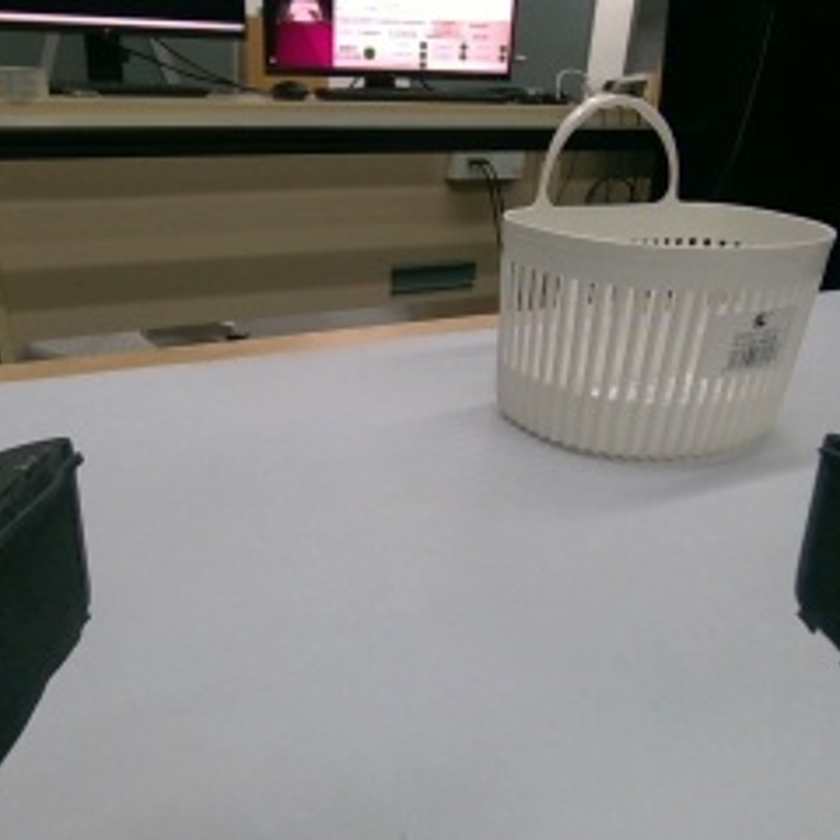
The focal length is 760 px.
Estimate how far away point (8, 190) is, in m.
1.300
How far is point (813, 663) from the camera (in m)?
0.230
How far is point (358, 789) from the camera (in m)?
0.185
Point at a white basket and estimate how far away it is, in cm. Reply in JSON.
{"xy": [659, 292], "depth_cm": 31.6}
